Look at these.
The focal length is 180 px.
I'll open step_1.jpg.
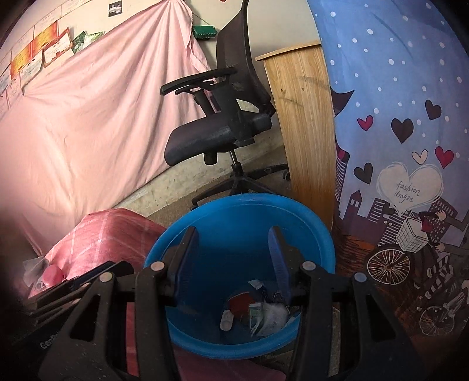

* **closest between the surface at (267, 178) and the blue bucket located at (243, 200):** The blue bucket located at (243, 200).
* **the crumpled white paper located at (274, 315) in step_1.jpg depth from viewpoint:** 0.298 metres.
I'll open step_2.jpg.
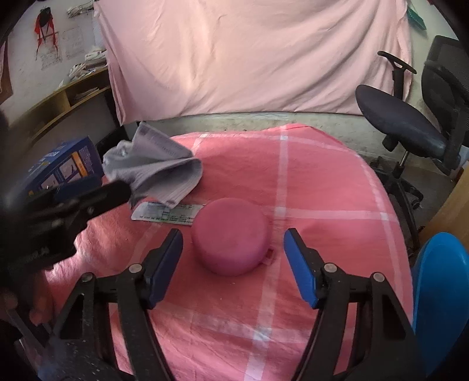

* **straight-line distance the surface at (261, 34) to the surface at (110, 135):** 1.356 metres.
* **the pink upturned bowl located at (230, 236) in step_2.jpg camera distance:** 0.109 metres.
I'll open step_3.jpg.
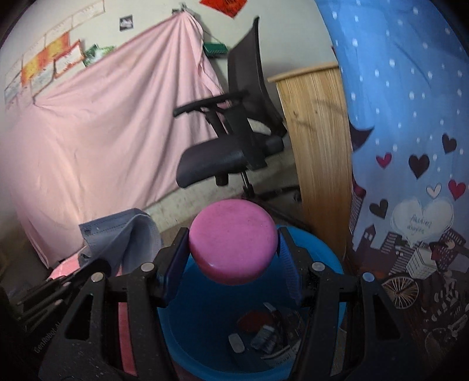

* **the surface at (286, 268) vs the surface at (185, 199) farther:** The surface at (185, 199).
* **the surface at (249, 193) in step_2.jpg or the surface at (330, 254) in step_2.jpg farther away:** The surface at (249, 193) in step_2.jpg.
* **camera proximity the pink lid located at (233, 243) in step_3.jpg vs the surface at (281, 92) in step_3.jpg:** The pink lid located at (233, 243) in step_3.jpg.
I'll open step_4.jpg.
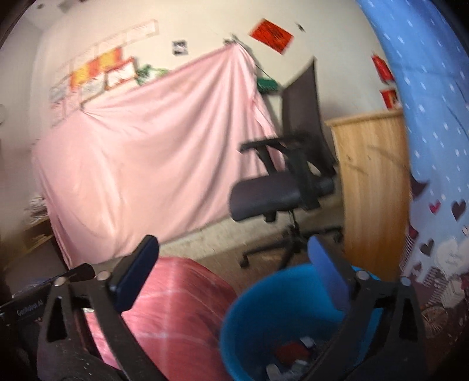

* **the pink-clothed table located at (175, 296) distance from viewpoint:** 0.250 metres.
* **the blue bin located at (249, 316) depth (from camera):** 0.244 metres.
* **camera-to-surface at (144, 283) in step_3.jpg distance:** 0.062 metres.
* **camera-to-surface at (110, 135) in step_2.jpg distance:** 1.234 metres.
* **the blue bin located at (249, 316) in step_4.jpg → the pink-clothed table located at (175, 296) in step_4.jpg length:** 0.128 metres.
